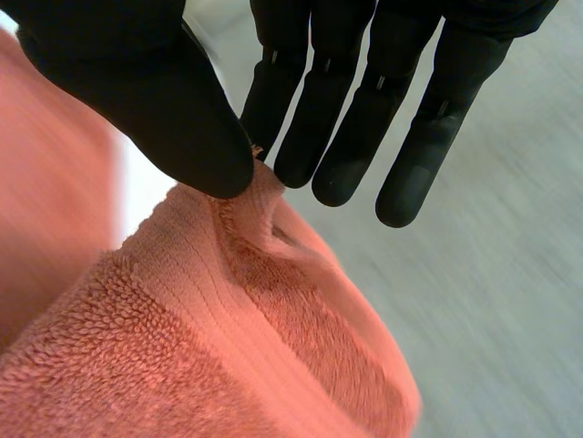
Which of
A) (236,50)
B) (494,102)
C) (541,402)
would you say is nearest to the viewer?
(541,402)

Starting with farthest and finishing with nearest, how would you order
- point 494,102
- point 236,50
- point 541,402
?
1. point 236,50
2. point 494,102
3. point 541,402

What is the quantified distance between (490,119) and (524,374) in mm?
380

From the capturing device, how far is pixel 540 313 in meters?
0.486

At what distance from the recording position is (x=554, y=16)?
0.576 metres

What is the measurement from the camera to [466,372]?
501 millimetres

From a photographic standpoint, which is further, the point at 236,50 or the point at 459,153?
the point at 236,50

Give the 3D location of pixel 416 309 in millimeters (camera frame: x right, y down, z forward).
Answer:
(196, 143, 546)

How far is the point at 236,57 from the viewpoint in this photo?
0.782 m

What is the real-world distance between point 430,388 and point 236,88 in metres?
0.662

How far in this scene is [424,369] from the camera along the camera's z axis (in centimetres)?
52.2

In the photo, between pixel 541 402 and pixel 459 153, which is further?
pixel 459 153

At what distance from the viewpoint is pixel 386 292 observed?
1.866ft

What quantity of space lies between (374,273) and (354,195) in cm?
13.8

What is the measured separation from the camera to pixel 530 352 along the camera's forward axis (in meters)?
0.480

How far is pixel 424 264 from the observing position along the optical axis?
0.558 m

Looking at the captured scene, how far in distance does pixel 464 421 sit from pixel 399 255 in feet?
0.801

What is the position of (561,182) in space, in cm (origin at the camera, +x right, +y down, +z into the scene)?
(39.6, -4.9, 51.5)

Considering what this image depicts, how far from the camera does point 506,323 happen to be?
0.498 meters

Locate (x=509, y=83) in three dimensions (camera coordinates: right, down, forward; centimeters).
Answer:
(35.9, -21.5, 57.6)

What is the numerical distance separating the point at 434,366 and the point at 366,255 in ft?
0.623

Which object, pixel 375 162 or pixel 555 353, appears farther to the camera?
pixel 375 162

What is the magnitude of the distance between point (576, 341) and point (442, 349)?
0.165m
